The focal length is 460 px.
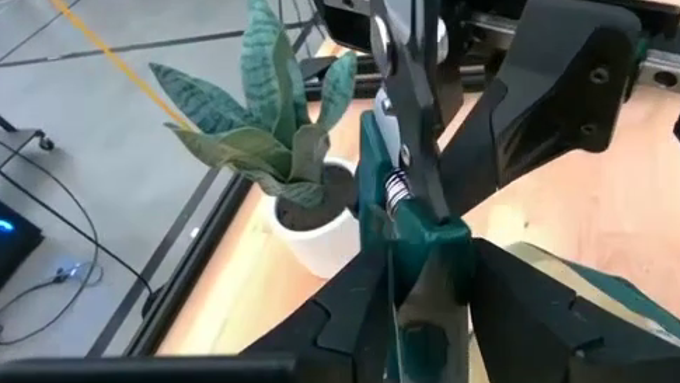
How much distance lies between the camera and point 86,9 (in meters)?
4.55

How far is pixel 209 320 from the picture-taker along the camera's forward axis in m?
0.47

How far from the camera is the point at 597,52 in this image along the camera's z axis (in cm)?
11.3

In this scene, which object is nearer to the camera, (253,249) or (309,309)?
(309,309)

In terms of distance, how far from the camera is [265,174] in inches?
13.68

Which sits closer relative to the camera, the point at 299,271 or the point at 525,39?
the point at 525,39

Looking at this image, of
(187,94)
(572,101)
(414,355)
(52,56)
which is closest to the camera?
(414,355)

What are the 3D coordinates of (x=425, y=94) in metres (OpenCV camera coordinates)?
(0.018, -0.020, 0.091)

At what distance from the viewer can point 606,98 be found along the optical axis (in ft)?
0.40

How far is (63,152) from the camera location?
2737mm

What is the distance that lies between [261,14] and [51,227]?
2.33 meters

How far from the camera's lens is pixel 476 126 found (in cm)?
11.9

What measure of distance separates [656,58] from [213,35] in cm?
327.7

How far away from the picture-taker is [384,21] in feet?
0.31

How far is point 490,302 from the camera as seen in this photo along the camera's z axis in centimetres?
8.5

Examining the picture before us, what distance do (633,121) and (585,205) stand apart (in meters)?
0.11

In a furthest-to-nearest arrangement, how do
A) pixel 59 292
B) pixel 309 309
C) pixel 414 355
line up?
pixel 59 292
pixel 414 355
pixel 309 309

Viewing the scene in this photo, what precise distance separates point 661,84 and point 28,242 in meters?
2.60

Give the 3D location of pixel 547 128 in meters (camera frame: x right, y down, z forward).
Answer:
(0.065, -0.020, 0.136)

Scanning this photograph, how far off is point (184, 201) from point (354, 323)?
208.2 cm

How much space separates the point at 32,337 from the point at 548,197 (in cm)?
204.4

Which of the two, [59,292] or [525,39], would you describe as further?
[59,292]

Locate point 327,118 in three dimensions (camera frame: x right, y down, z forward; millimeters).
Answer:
(-9, -55, 344)
